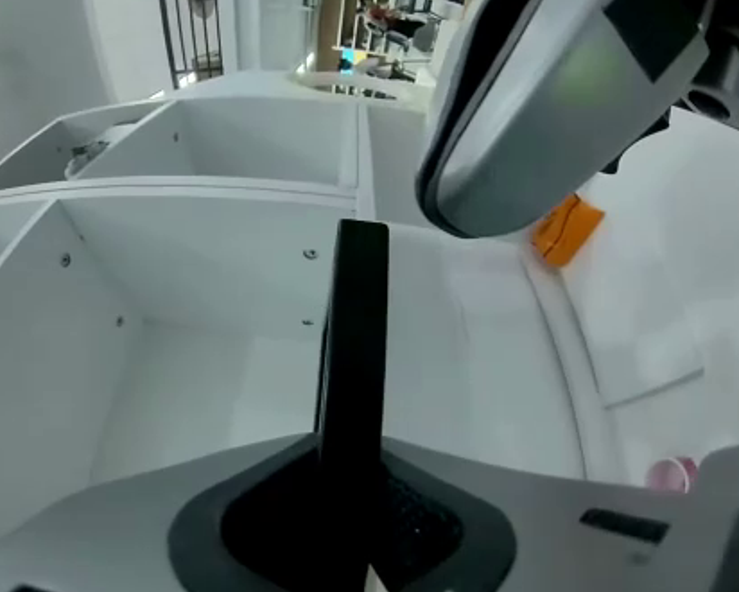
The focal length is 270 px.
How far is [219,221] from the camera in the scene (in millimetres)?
217

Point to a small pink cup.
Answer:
[673, 472]

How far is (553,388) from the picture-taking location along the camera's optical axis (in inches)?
16.98

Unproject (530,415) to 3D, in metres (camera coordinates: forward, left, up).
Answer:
(0.397, -0.267, -0.192)

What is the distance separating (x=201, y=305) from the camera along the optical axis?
1.062 ft

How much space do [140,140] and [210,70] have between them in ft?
14.47

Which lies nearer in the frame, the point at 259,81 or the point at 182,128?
the point at 182,128

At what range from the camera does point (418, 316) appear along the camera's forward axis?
1.548ft

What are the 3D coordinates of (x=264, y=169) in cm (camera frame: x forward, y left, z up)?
(46.7, 19.5, 24.4)

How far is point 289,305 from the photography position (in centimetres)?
32.4

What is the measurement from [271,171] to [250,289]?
29.5 centimetres

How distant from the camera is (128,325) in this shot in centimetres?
30.7

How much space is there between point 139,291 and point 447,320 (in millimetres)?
490

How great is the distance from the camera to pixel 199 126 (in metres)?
0.39

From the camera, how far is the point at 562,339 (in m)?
0.47

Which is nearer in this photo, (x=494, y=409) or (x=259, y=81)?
(x=494, y=409)

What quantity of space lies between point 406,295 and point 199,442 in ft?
1.32

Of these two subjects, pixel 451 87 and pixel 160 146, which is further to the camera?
pixel 160 146
